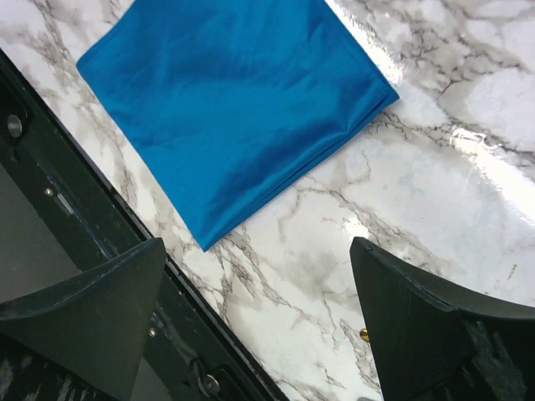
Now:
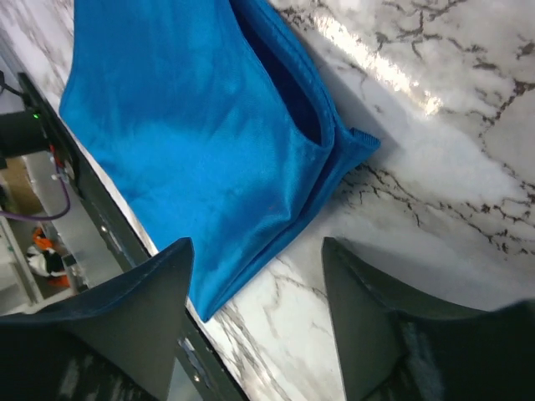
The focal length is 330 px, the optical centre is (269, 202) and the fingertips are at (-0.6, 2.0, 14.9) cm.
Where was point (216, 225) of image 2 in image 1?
[257, 157]
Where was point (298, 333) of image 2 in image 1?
[307, 231]
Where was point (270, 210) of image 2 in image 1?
[326, 133]
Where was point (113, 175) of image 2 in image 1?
[125, 124]
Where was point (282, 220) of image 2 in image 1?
[340, 134]
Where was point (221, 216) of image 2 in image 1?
[264, 149]
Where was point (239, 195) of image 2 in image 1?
[292, 130]
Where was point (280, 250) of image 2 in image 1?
[314, 166]
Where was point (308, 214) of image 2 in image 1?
[353, 132]
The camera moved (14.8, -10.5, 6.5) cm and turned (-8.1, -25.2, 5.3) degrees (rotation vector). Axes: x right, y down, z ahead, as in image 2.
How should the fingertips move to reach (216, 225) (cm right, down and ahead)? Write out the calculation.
Same point in image 1: (257, 157)
Lens distortion: small
With the camera's turn undone = (257, 157) rotated by (8.1, 25.2, -5.3) degrees = (405, 96)
Shift in x = 405 - 216 = 189 px
Pixels from centre = 405 - 269 = 136 px
Depth = (focal length × move right - pixels from centre × move ahead) / shift = (330 × 14.8 - 136 × 6.5) / 189 = (4884 - 884) / 189 = 4000 / 189 = 21.2 cm
Right of the camera = (x - centre x) × depth / focal length = (216 - 269) × 21.2 / 330 = -3.4 cm
Down from the camera = (y - centre y) × depth / focal length = (225 - 202) × 21.2 / 330 = 1.5 cm
From the fingertips = (right, down, depth) - fingertips = (-3.4, 1.5, 21.2) - (-0.6, 2.0, 14.9) = (-2.8, -0.5, 6.3) cm
Between the fingers? no
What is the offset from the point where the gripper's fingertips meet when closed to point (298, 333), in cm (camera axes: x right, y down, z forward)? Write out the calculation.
Same point in image 1: (307, 231)
Lens distortion: small
With the camera's turn undone = (307, 231) rotated by (8.1, 25.2, -5.3) degrees = (474, 173)
Shift in x = 474 - 298 = 176 px
Pixels from centre = 474 - 269 = 205 px
Depth = (focal length × move right - pixels from centre × move ahead) / shift = (330 × 14.8 - 205 × 6.5) / 176 = (4884 - 1332.5) / 176 = 3551.5 / 176 = 20.2 cm
Right of the camera = (x - centre x) × depth / focal length = (298 - 269) × 20.2 / 330 = 1.8 cm
Down from the camera = (y - centre y) × depth / focal length = (333 - 202) × 20.2 / 330 = 8.0 cm
From the fingertips = (right, down, depth) - fingertips = (1.8, 8.0, 20.2) - (-0.6, 2.0, 14.9) = (2.4, 6.0, 5.3) cm
Between the fingers? no
